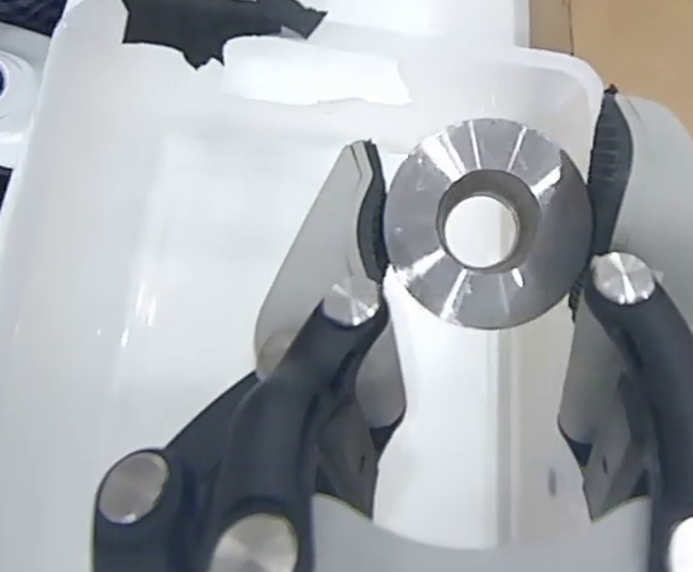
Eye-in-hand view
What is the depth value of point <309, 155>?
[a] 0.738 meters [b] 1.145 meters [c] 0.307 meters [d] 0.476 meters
[c]
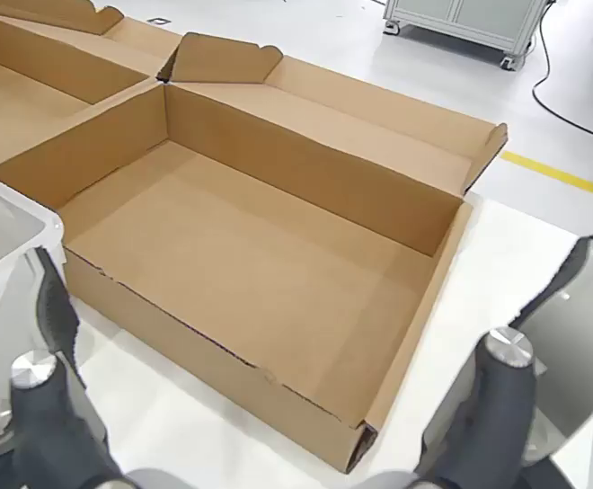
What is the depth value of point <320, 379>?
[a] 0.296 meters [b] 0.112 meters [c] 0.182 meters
[a]
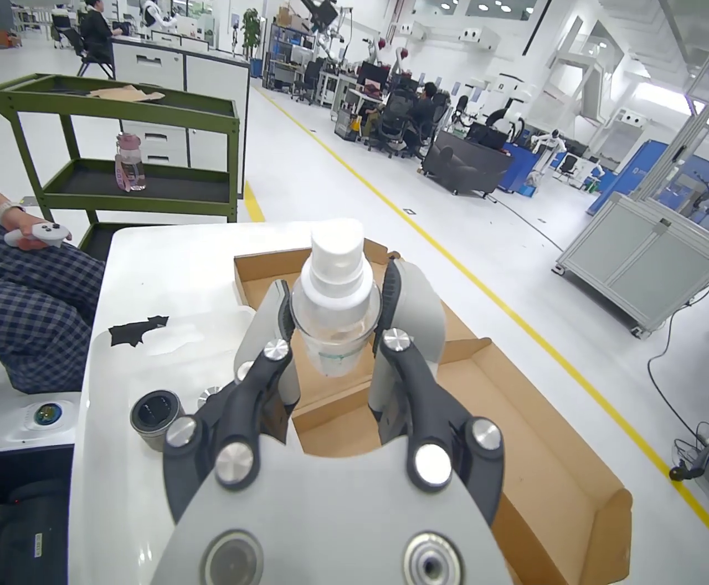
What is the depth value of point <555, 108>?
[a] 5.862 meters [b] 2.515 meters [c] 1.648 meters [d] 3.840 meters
[d]
